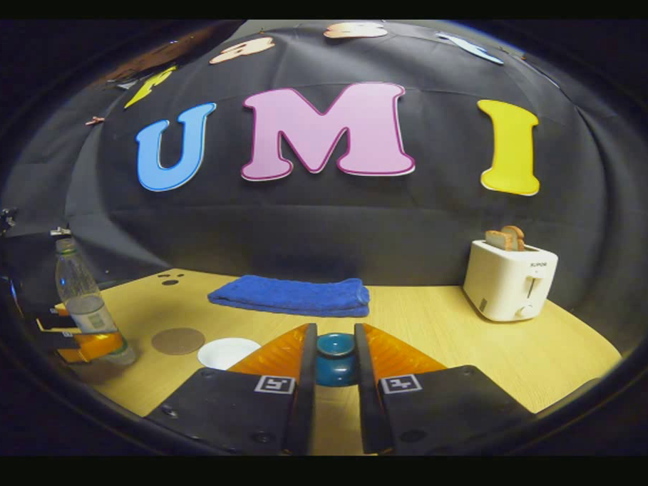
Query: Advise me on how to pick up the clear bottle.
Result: Grip its sides gently, keeping it upright.
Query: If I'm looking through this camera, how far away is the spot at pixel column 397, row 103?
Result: About 0.411 m
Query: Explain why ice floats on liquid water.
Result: Ice floats because it is less dense than liquid water.
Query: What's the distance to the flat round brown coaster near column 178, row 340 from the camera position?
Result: About 0.301 m
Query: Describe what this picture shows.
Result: A gripper with orange fingers is at a teal object on a light wooden table, with a blue cloth, a bottle, a white toaster holding bread, and colorful letters on a black backdrop.
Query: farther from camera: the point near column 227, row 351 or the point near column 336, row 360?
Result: The point near column 227, row 351
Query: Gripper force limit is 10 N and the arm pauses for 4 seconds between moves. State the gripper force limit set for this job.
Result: The gripper force limit is 10 N.
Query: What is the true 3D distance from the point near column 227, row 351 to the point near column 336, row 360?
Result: About 0.225 m
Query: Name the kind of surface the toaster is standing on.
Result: A light wood-look tabletop.
